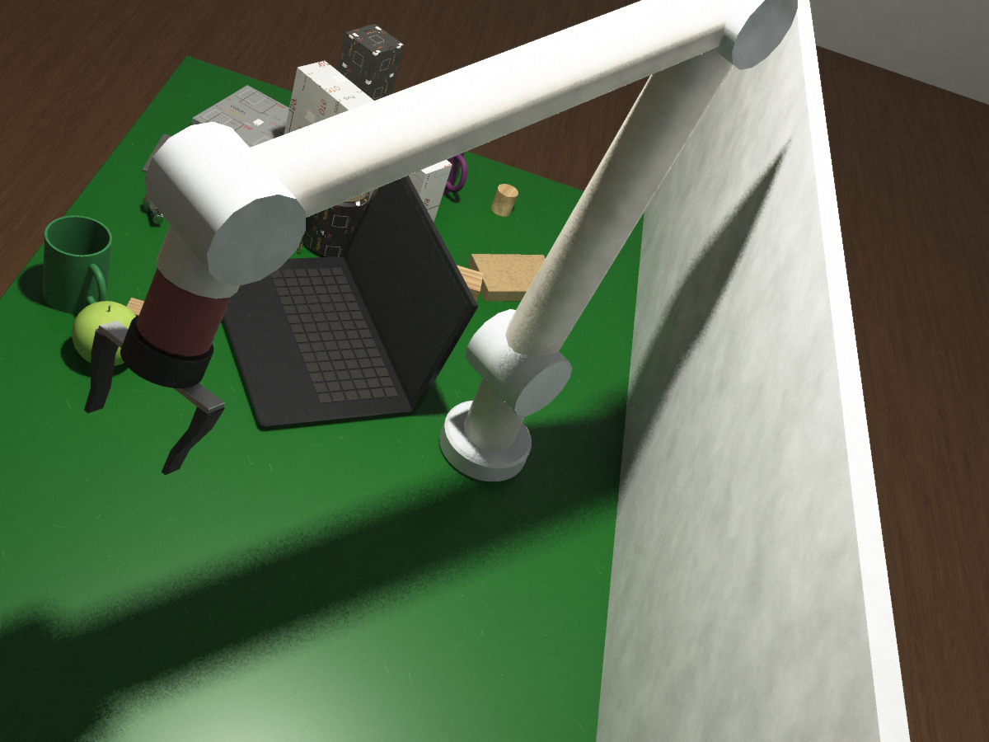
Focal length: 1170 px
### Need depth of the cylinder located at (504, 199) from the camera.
1.95 m

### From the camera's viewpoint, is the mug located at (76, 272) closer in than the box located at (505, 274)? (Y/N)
Y

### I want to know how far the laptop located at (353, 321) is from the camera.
1.66 m

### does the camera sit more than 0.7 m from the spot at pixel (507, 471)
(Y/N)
Y

